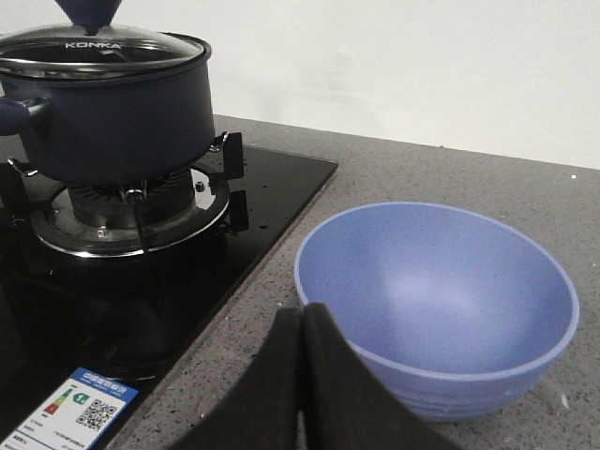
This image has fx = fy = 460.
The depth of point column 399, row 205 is 321 mm.
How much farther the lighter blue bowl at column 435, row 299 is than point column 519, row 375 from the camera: 120 mm.
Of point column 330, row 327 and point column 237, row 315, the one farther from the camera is point column 237, row 315.
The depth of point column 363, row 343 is 295 mm.
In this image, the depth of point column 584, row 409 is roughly 265 mm.
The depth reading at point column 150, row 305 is 333 mm.
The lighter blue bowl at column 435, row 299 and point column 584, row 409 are 102 mm apart.
